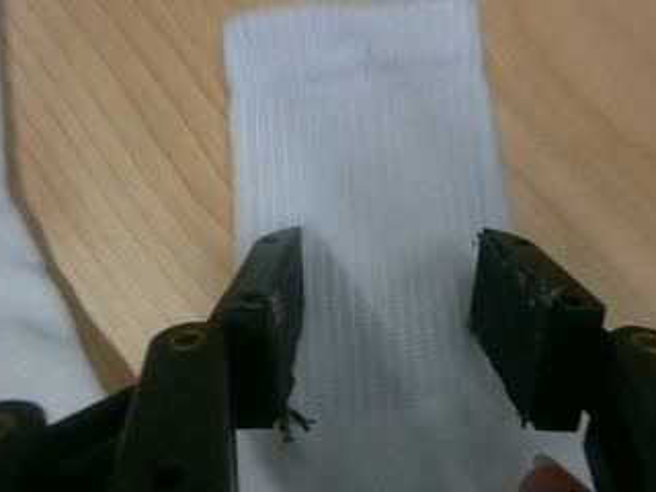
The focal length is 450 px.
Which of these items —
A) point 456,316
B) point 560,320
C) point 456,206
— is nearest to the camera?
point 560,320

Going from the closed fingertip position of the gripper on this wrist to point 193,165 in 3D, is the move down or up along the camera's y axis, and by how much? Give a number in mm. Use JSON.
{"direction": "up", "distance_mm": 28}

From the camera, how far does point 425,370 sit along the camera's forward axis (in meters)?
0.102

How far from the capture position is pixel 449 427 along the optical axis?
0.102 m

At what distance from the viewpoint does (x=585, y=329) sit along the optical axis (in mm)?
65

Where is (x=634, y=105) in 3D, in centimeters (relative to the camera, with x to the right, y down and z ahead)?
(8.8, -4.0, 12.3)

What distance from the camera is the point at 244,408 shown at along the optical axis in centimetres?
7.2

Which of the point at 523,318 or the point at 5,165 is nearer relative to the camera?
the point at 523,318

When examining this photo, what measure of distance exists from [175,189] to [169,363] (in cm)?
6.8

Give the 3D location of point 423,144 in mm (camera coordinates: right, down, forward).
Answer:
(26, -28, 121)

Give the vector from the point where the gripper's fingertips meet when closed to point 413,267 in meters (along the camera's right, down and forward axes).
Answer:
(0.008, -0.001, 0.001)

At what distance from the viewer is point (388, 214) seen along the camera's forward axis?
11.7 cm

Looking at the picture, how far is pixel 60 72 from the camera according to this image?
128 millimetres

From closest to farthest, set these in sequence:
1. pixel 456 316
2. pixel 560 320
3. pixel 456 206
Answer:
pixel 560 320 < pixel 456 316 < pixel 456 206

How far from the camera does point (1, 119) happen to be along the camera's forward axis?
12.3 centimetres

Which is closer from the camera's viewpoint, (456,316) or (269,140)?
(456,316)

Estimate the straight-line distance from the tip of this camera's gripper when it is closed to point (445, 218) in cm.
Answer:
2.3

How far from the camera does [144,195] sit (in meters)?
0.119

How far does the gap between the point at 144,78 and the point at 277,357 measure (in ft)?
0.317

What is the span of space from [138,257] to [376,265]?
61 mm

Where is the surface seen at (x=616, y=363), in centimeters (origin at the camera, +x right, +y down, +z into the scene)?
(4.1, 1.7, 6.1)

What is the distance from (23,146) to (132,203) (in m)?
0.035

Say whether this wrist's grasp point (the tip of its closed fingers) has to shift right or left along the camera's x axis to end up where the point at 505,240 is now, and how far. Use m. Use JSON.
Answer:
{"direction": "right", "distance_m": 0.021}

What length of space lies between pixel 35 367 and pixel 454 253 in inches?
4.00

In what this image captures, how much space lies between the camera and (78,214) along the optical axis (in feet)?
0.390

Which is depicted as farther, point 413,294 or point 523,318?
point 413,294

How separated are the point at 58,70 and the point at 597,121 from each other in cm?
15.3
